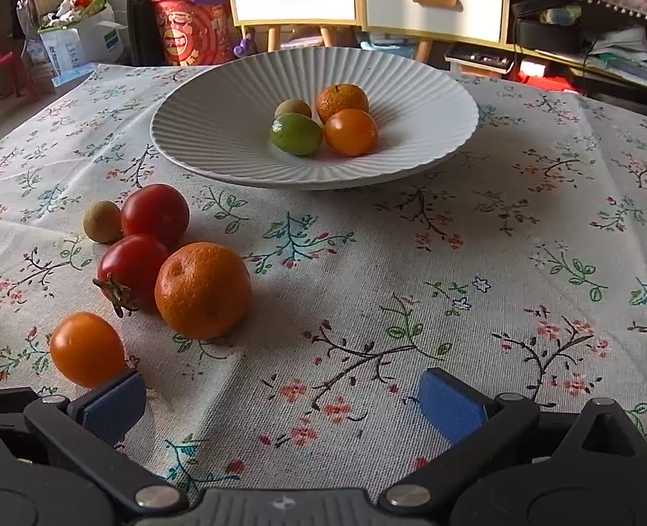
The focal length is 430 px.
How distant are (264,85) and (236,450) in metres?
0.26

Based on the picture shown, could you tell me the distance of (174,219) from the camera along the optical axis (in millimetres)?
204

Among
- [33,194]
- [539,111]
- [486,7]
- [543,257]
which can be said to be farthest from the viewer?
[486,7]

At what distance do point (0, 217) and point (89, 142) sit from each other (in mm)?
104

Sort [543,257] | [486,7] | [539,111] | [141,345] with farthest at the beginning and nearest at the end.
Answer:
[486,7]
[539,111]
[543,257]
[141,345]

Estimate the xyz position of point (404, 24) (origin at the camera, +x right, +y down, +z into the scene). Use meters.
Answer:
(0.219, -0.605, 0.952)

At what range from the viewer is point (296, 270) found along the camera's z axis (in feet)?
0.64

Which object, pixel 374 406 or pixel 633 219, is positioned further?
pixel 633 219

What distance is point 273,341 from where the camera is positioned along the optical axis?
17.0 centimetres

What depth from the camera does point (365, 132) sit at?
24.2 centimetres

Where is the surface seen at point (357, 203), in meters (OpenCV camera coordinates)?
(0.018, -0.032, 0.226)

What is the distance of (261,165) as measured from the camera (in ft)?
0.80

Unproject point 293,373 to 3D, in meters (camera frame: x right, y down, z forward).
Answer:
(-0.011, 0.042, 0.160)

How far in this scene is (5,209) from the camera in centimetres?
26.0

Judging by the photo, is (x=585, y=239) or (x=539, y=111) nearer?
(x=585, y=239)

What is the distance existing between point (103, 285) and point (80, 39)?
148.4 cm

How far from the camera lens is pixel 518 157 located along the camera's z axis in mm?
262

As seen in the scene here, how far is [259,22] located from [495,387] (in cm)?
118.7

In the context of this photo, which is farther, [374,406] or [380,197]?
[380,197]

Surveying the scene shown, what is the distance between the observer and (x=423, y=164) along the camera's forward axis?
0.19m

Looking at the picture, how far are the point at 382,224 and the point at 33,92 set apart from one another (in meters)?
1.84

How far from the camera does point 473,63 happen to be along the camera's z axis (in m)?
0.97

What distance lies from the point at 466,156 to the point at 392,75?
0.287ft
